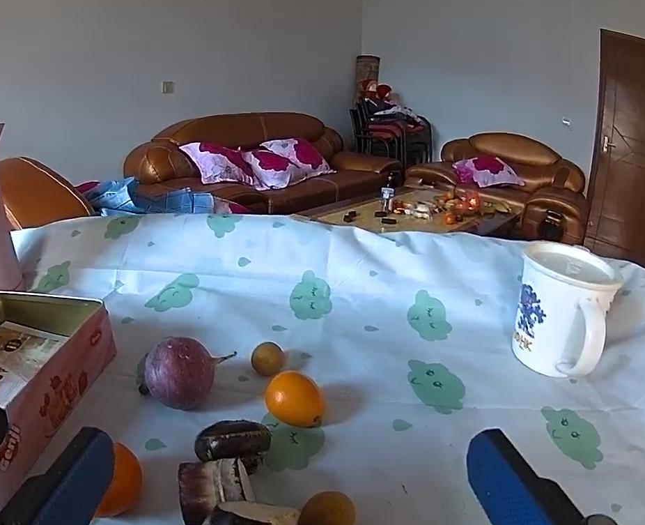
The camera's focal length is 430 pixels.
When the spot at pixel (155,11) and the purple fruit at (180,373) are compared by distance to the camera, the closer is the purple fruit at (180,373).
The camera sees the spot at pixel (254,107) at a depth of 343 centimetres.
Between the spot at pixel (98,323) and the spot at pixel (337,249), the greater distance from the camera belongs to the spot at pixel (337,249).
